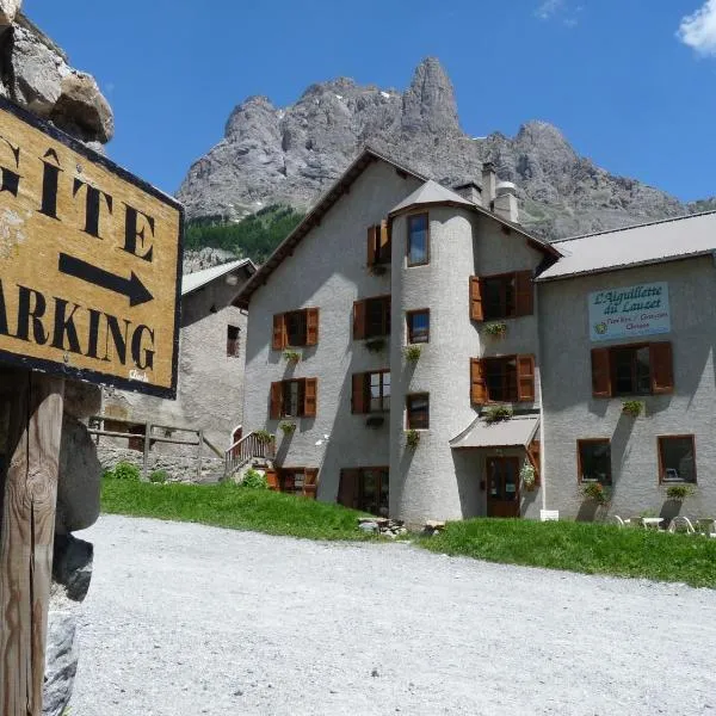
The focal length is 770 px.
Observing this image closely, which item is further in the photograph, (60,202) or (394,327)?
(394,327)

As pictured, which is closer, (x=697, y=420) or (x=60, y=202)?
(x=60, y=202)

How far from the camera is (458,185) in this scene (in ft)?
90.9

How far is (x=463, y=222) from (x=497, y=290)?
98.3 inches

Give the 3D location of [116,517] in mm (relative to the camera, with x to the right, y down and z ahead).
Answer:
(-5777, 3809, 18516)

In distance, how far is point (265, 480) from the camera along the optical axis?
27.0 m

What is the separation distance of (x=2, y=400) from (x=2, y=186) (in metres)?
0.96

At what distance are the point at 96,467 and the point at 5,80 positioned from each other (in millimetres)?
2038

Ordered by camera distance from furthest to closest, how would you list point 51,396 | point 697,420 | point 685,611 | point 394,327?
point 394,327, point 697,420, point 685,611, point 51,396

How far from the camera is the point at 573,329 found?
23672 millimetres

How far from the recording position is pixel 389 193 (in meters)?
28.1

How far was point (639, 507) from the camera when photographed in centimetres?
2158

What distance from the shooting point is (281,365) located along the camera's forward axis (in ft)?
95.7

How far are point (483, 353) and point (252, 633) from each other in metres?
17.8

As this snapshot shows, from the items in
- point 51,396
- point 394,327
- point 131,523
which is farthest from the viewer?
point 394,327

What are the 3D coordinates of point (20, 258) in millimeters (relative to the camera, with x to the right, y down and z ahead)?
(-1428, -422, 3281)

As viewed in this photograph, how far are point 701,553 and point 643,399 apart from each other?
797cm

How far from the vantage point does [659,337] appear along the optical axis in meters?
22.1

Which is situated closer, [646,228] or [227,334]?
[646,228]

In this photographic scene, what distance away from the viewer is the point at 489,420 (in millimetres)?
24016

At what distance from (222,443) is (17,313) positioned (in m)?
33.9

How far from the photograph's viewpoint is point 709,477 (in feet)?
68.0

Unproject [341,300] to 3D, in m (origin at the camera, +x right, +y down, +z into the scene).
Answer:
(-0.59, -2.11, 28.23)
